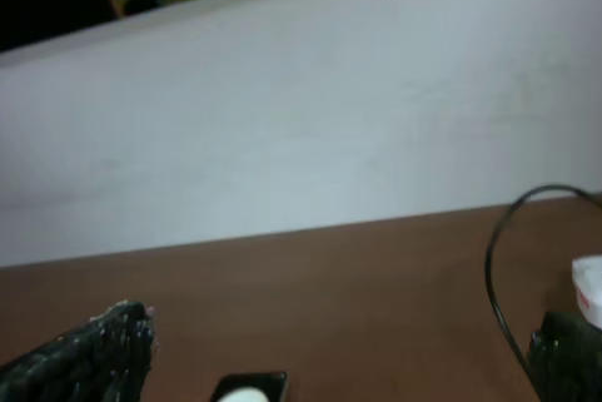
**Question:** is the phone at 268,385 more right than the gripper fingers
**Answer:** no

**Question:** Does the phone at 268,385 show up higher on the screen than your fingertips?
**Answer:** no

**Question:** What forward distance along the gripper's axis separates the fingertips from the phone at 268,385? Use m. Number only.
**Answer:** 0.190

